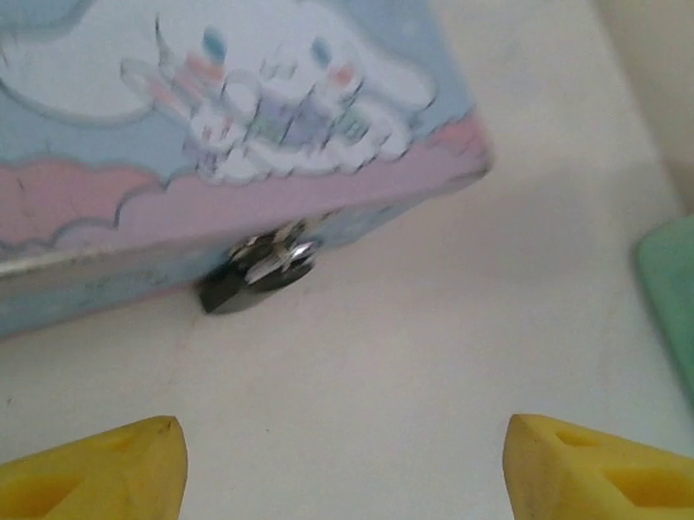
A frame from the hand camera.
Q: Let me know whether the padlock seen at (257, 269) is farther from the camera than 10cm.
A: yes
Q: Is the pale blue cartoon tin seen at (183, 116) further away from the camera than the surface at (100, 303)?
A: no
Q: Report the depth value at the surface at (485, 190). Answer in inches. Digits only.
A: 12.4
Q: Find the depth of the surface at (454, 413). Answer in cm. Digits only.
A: 23.5
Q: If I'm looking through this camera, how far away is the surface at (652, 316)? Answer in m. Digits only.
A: 0.405
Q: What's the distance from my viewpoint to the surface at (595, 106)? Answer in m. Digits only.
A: 0.486
